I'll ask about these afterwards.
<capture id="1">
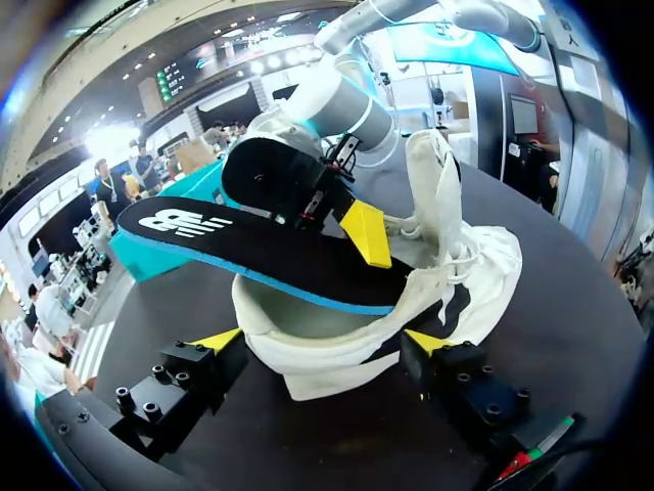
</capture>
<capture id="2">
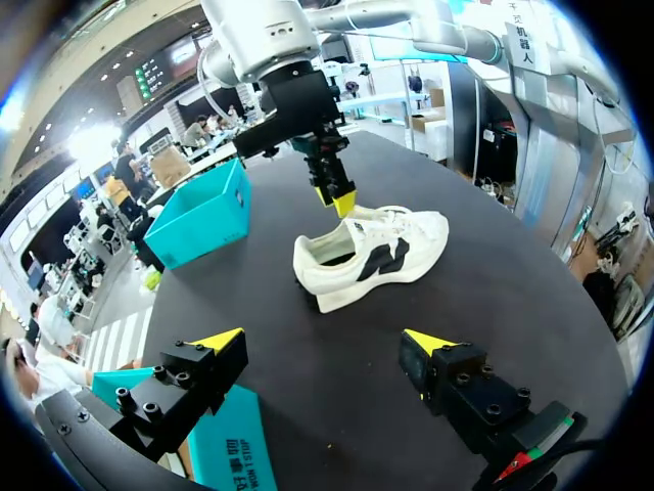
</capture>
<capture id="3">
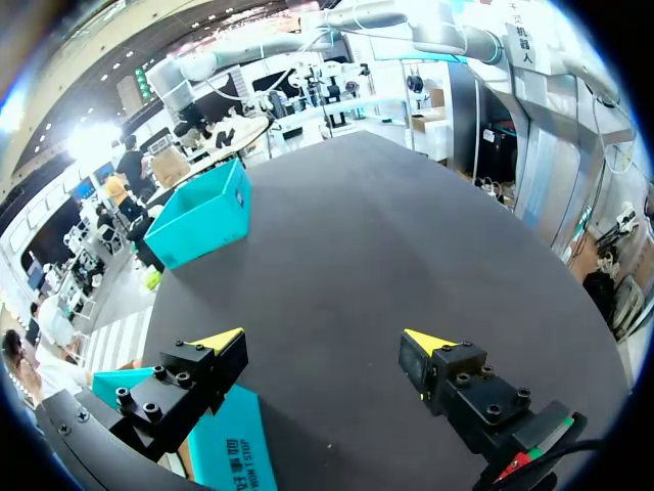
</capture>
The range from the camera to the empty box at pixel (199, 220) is 1.6 ft.
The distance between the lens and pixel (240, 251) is 1.7 ft.
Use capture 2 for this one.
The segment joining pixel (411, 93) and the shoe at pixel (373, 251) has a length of 9.7 ft.
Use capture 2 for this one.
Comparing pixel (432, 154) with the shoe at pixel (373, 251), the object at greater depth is pixel (432, 154).
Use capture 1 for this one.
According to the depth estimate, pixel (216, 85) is 13.3 ft from the camera.
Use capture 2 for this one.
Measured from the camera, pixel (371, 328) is 1.0 ft away.
